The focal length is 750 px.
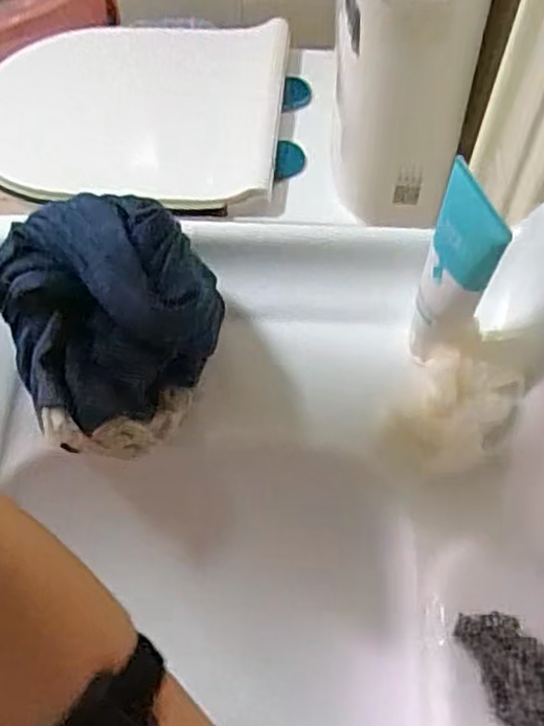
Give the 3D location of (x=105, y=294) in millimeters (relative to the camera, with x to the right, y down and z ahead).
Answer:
(-105, -43, 474)

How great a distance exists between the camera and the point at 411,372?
54.1cm

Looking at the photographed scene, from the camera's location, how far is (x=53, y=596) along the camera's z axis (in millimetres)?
307

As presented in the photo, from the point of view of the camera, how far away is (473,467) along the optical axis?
0.497 m

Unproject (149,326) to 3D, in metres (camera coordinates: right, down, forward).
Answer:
(-0.078, -0.023, 0.479)

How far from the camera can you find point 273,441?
0.530 meters

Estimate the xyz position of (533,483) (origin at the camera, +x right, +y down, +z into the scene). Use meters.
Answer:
(0.167, 0.077, 0.476)

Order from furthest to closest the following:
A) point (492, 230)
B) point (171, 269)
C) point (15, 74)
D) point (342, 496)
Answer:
point (15, 74), point (342, 496), point (171, 269), point (492, 230)

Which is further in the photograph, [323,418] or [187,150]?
[187,150]

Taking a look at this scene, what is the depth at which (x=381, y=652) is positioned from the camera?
536 mm

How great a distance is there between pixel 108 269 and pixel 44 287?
0.164ft

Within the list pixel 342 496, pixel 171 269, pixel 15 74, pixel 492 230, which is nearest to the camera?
pixel 492 230

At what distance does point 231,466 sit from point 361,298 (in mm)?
158

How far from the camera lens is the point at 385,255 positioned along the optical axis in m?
0.554

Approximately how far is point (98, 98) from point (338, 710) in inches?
46.45

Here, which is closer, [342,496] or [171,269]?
[171,269]

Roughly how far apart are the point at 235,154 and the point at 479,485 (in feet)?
3.465

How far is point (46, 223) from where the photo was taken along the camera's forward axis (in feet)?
1.568

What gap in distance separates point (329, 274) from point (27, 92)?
3.487 feet

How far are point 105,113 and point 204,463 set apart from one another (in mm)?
1056

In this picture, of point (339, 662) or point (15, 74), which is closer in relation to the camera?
point (339, 662)

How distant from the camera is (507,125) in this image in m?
0.710

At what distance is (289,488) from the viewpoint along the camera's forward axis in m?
0.535
